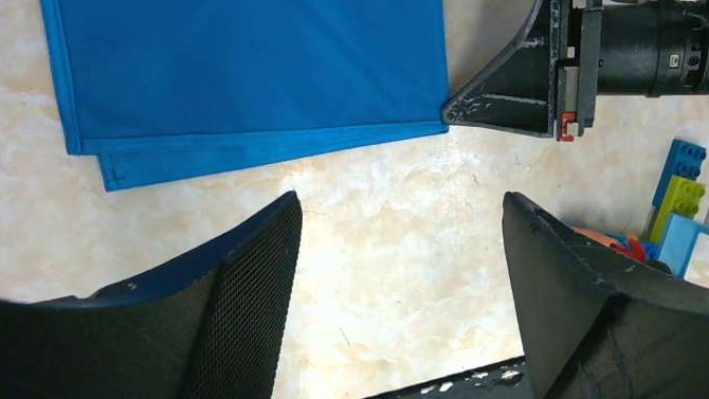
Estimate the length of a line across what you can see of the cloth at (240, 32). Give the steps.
Real size: about 24.8 cm
Opposite edges: (48, 41), (442, 23)
Apparent size = sqrt((442 - 48)^2 + (41 - 23)^2) = 394 px
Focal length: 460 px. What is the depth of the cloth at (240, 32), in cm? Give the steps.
Distance from the camera = focal length * real size / apparent size = 460 * 24.8 / 394 = 29.0 cm
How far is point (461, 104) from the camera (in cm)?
32.6
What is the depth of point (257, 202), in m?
0.32
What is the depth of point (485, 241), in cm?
37.5
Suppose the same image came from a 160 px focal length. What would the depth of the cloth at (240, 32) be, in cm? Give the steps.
Distance from the camera = focal length * real size / apparent size = 160 * 24.8 / 394 = 10.1 cm
